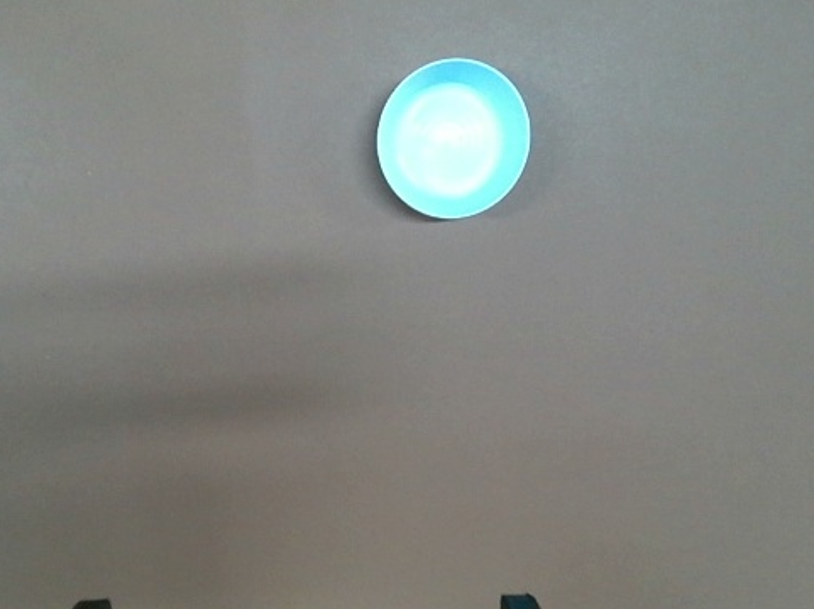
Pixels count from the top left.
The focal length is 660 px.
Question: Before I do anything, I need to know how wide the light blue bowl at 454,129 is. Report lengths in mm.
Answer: The breadth of the light blue bowl at 454,129 is about 121 mm.

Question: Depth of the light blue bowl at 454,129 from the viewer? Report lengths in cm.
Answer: The light blue bowl at 454,129 lies at roughly 54.3 cm from the camera.

